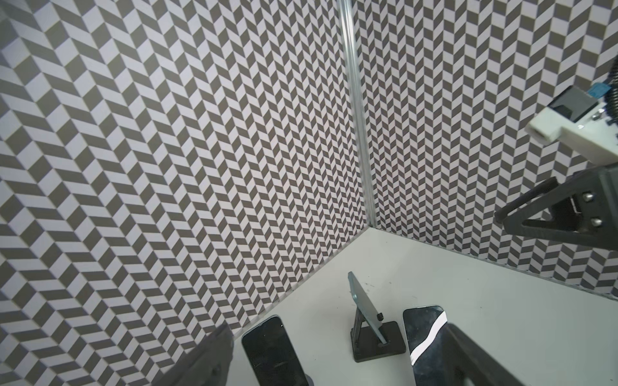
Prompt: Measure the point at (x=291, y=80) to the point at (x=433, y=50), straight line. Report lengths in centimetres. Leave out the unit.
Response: 37.7

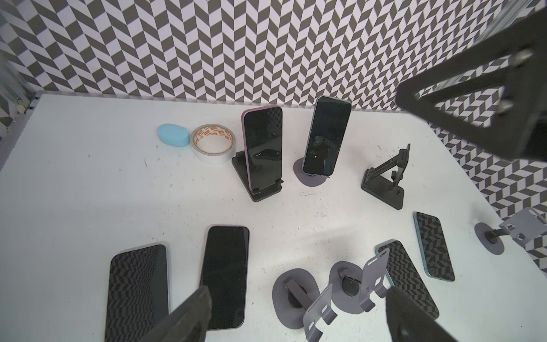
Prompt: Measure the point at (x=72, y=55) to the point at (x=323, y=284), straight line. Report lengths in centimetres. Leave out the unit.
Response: 66.3

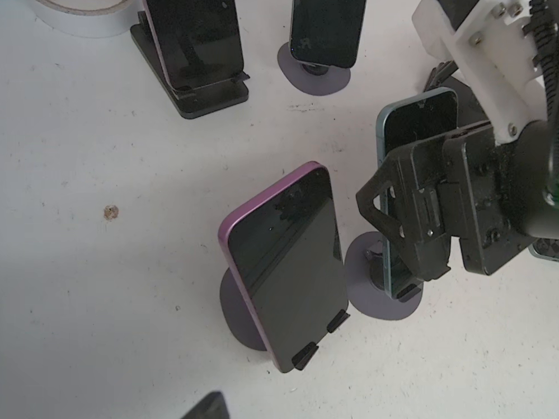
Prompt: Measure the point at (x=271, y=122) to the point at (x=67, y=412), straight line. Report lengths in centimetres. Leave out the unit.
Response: 27.3

